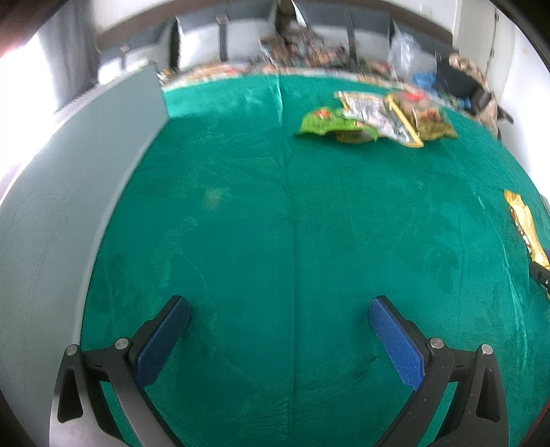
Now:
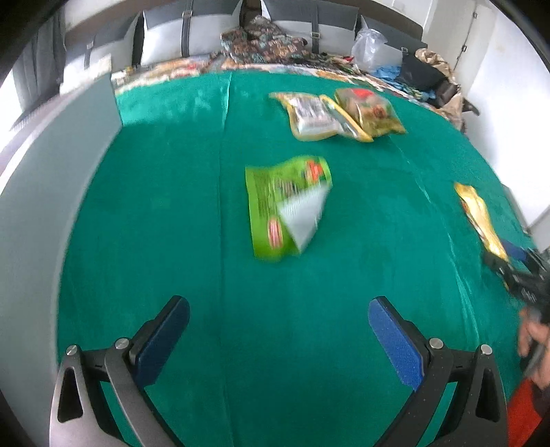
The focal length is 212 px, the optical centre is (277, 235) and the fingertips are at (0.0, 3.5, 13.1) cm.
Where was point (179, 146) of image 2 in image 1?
[233, 140]
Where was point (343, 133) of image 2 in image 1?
[393, 137]
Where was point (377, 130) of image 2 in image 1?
[431, 134]
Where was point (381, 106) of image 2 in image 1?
[435, 110]
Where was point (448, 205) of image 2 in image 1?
[500, 213]
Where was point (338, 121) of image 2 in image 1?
[393, 124]
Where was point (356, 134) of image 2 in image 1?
[408, 139]
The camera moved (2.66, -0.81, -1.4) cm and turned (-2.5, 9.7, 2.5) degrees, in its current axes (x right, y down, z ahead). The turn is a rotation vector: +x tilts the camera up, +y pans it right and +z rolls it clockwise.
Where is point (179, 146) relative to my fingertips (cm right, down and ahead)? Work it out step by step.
Same point in image 1: (233, 140)
Lens distortion: too large to triangulate
Estimated depth: about 20.7 cm
Right of the camera: about -11.1 cm
Down from the camera: about -10.1 cm
Offset = (right, down, depth) - fingertips = (-11.1, -10.1, 20.7) - (0.0, 3.5, 13.1) = (-11.1, -13.6, 7.6) cm
Between the fingers? no
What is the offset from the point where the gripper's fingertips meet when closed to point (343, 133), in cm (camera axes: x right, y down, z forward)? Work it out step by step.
Same point in image 1: (393, 137)
Lens distortion: too large to triangulate
Estimated depth: about 22.5 cm
Right of the camera: about 7.9 cm
Down from the camera: about -12.3 cm
Offset = (right, down, depth) - fingertips = (7.9, -12.3, 22.5) - (0.0, 3.5, 13.1) = (7.9, -15.8, 9.4) cm
Between the fingers? no
